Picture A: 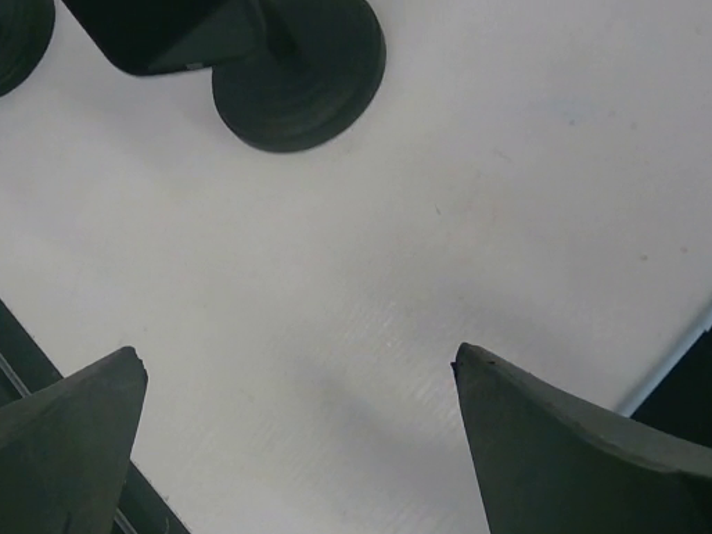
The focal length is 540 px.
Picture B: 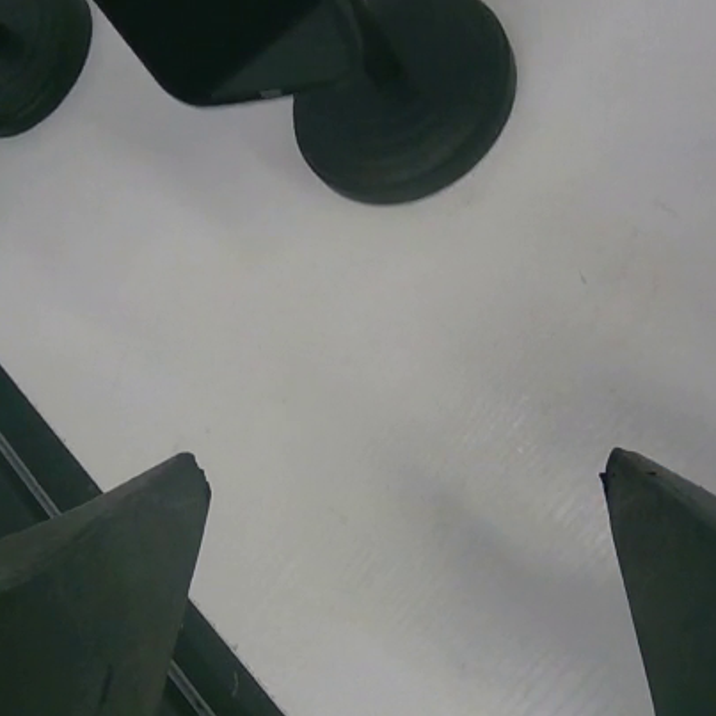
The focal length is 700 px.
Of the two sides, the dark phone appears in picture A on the left.
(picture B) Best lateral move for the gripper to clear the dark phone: right.
